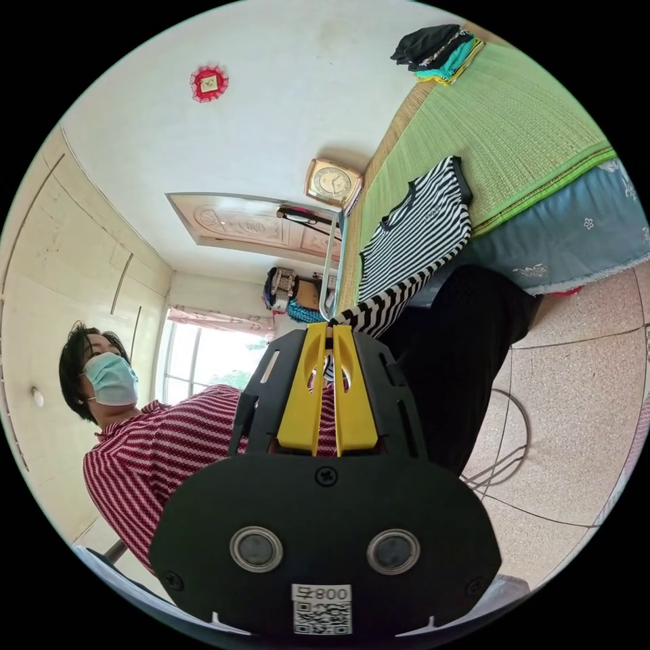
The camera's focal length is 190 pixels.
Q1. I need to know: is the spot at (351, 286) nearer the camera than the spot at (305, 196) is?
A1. Yes.

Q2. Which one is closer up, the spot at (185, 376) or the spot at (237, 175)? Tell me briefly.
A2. The spot at (237, 175), it seems.

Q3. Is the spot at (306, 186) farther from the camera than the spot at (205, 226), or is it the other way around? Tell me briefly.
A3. I'd go with the spot at (205, 226).

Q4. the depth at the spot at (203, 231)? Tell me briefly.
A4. Its depth is about 2.00 m.

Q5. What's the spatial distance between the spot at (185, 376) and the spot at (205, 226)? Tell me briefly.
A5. I get 2.91 m.

